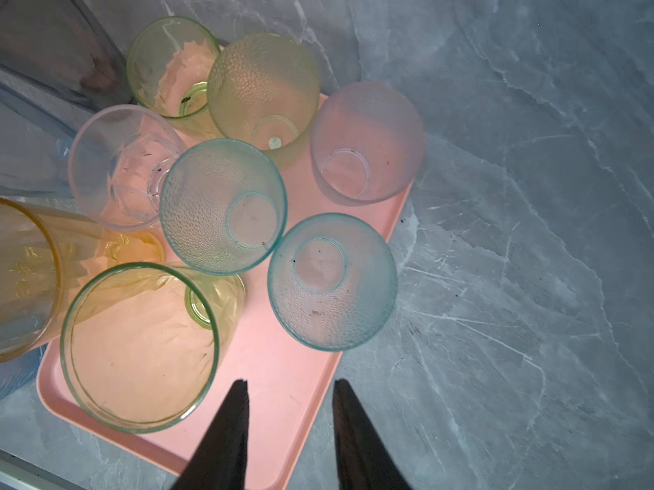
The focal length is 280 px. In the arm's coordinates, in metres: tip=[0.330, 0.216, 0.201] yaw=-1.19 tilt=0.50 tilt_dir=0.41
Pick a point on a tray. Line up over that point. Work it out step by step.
Tray: at (286, 371)
Spot straight below the gripper: (299, 332)
Gap right in the picture ≈ -0.014 m
Gap up in the picture ≈ -0.070 m
Picture right, in the arm's axes = (cos(yaw), sin(yaw)) = (cos(-1.19), sin(-1.19)) = (0.372, -0.928)
Picture up, in the arm's axes = (-sin(yaw), cos(yaw)) = (0.928, 0.372)
Move = gap right × picture right + gap up × picture up = -0.014 × (0.372, -0.928) + (-0.070) × (0.928, 0.372) = (-0.070, -0.013) m
Goal = tip + move = (0.330, 0.216) + (-0.070, -0.013) = (0.260, 0.203) m
Distance to move = √((-0.070)² + (-0.013)²) = 0.071 m
Already lined up (within 0.02 m)? 0.071 ≥ 0.02, so no
